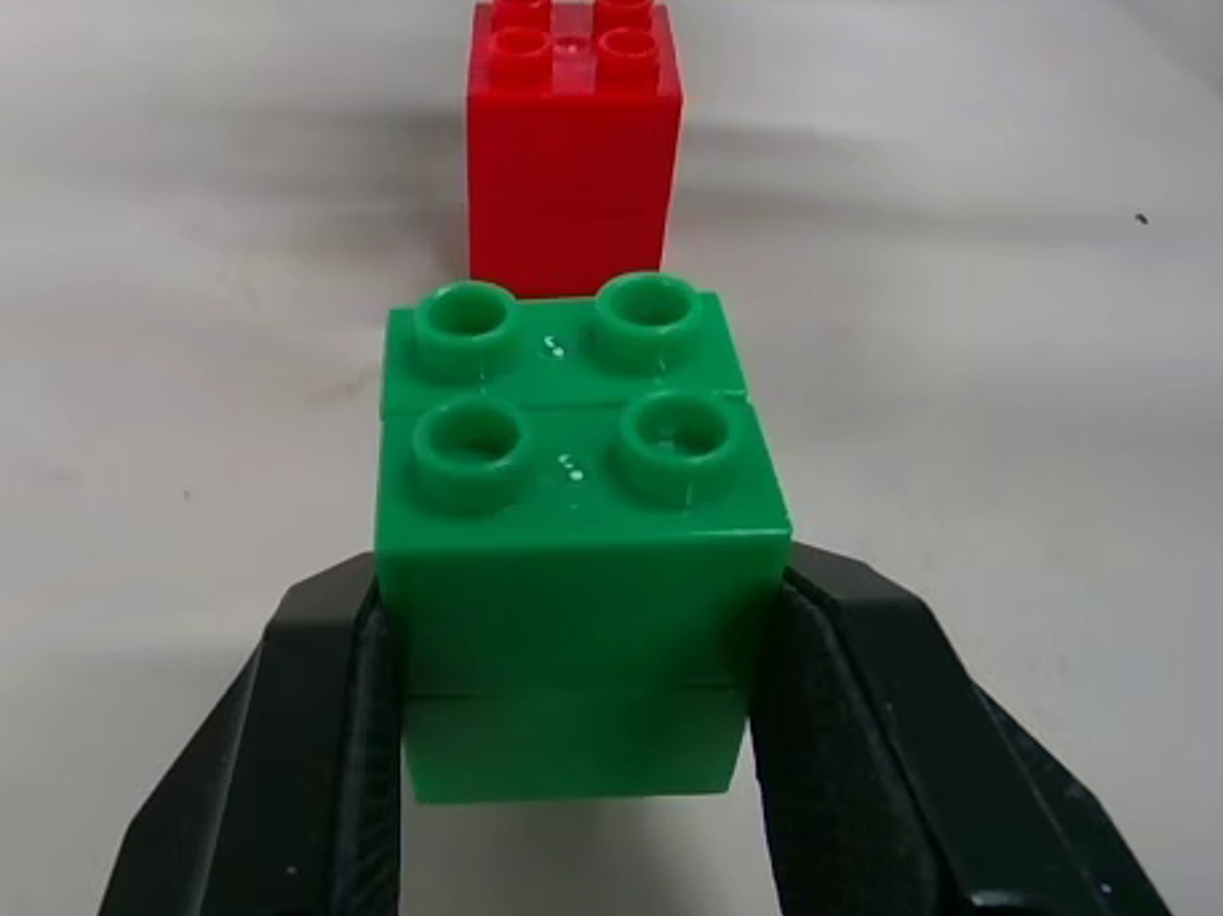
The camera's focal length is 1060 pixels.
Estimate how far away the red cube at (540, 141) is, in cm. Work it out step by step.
True size ≈ 3.2 cm
Opposite edges: (465, 141), (679, 141)
Apparent size = 679 − 465 = 214 px
Distance = focal length × true size ÷ apparent size = 1060 × 3.2 ÷ 214 = 15.9 cm
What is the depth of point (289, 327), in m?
0.18
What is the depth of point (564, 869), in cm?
10.5
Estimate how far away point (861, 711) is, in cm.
6.8
